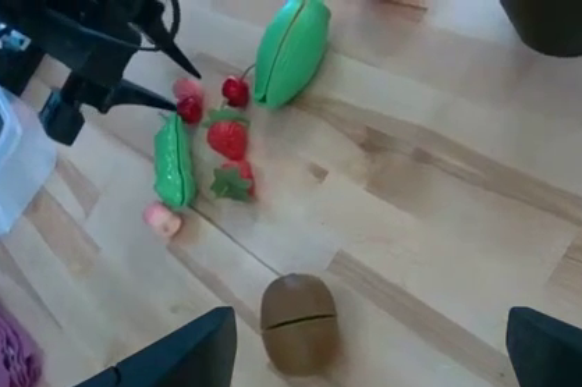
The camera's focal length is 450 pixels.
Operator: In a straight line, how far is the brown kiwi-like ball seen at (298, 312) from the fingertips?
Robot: 17.2 centimetres
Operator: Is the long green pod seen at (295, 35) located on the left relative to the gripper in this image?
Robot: yep
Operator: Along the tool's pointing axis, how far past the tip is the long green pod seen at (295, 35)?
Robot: 28.2 centimetres
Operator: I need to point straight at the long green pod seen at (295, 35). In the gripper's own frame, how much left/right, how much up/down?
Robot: left: 4.6 centimetres; up: 8.7 centimetres
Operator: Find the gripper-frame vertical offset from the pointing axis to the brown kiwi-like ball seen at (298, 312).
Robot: down: 7.8 centimetres
